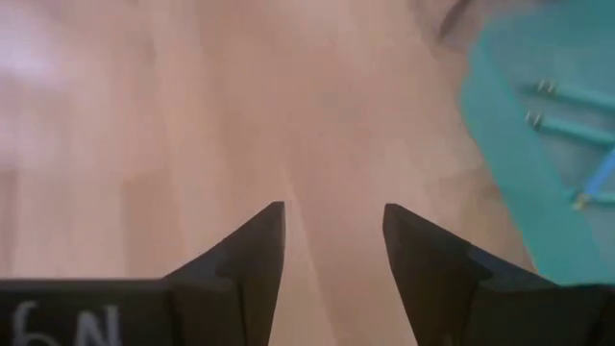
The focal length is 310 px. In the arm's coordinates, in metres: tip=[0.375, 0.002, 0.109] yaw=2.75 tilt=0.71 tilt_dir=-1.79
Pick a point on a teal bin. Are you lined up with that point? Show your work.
Teal bin: at (536, 97)
Spot straight below the gripper: (346, 255)
Error right in the picture ≈ 0.151 m
Error up in the picture ≈ 0.116 m
Picture right, in the arm's axes = (cos(yaw), sin(yaw)) = (cos(2.75), sin(2.75)) = (-0.924, 0.382)
Picture up, in the arm's axes = (-sin(yaw), cos(yaw)) = (-0.382, -0.924)
Move = error right × picture right + error up × picture up = 0.151 × (-0.924, 0.382) + 0.116 × (-0.382, -0.924) = (-0.184, -0.050) m
Target = tip + move = (0.375, 0.002) + (-0.184, -0.050) = (0.191, -0.048) m
Length of the move = √((-0.184)² + (-0.050)²) = 0.191 m
Lined up (within 0.02 m)? 0.191 ≥ 0.02, so no
